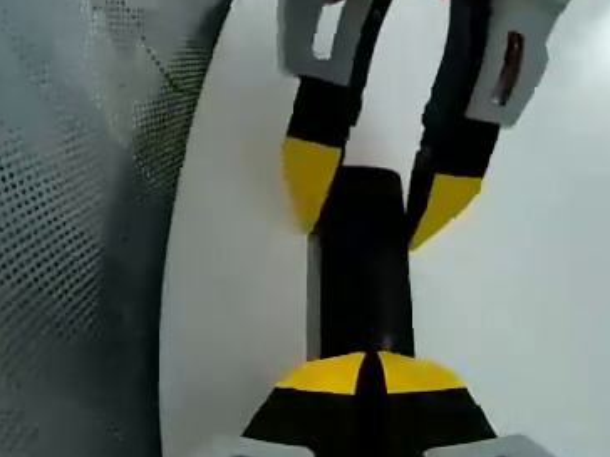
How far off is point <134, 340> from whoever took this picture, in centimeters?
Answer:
about 14.6 cm
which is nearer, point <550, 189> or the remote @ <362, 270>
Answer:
the remote @ <362, 270>
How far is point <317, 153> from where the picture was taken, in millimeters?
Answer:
about 125 mm
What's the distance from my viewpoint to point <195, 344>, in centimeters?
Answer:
about 14.0 cm
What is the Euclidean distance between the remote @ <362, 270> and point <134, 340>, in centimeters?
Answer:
about 11.0 cm
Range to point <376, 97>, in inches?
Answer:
about 7.7 in
